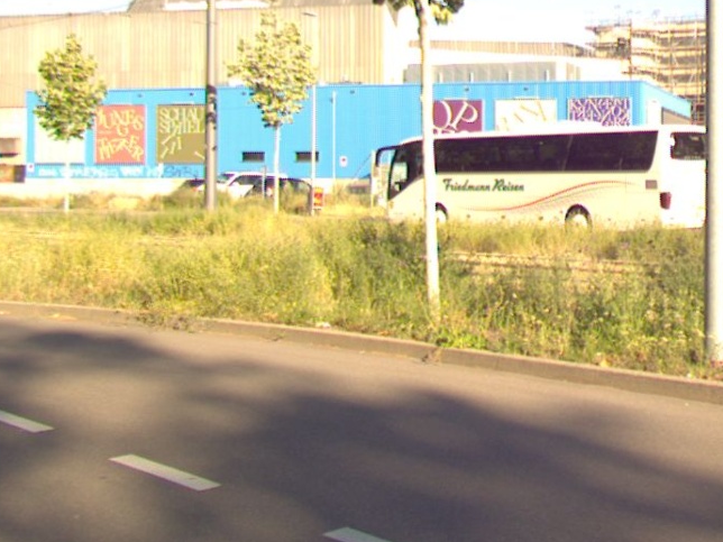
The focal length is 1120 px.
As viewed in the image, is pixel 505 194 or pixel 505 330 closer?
pixel 505 330

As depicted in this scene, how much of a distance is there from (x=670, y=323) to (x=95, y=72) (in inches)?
1331

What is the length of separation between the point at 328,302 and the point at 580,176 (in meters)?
21.4

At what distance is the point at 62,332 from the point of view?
1222 centimetres

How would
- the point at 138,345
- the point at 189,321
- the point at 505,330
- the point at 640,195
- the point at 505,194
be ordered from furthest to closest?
the point at 505,194 > the point at 640,195 > the point at 189,321 > the point at 138,345 > the point at 505,330

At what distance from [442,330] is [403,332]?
1.14 ft

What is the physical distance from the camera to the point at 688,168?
3032 cm

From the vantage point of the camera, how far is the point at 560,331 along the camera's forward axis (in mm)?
9275

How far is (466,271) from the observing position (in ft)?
40.2

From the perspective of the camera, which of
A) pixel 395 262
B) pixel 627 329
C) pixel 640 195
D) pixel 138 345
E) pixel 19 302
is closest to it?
pixel 627 329

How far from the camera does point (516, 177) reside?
34.0 m

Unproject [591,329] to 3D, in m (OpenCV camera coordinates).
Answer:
(1.90, 0.49, 9.19)

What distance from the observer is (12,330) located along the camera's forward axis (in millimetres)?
12578

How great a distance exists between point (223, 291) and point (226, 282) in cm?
18

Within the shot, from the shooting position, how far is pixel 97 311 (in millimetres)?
13035

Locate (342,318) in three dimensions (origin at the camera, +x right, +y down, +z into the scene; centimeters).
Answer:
(-14, 44, 1126)

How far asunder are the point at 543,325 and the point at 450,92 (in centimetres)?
7153

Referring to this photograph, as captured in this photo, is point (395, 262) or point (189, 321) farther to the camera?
point (395, 262)

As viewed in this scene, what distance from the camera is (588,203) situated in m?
31.9

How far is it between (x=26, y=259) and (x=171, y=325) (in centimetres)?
567

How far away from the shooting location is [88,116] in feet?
130

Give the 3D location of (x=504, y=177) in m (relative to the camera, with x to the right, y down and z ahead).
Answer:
(4.42, -2.77, 34.51)

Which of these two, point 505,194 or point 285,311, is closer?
point 285,311
